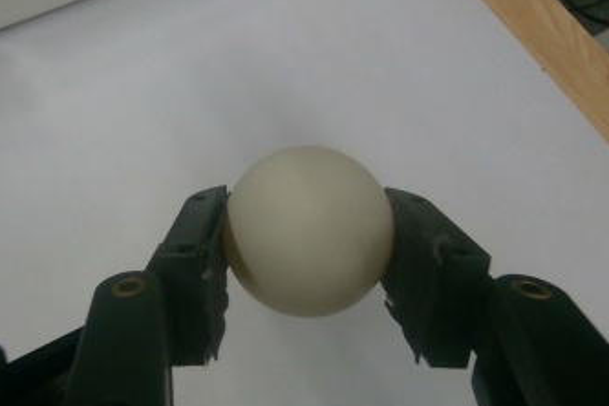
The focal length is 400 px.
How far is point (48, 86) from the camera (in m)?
0.264
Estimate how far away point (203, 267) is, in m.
0.076
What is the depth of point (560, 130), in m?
0.311
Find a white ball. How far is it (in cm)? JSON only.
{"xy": [309, 222], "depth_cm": 8.1}
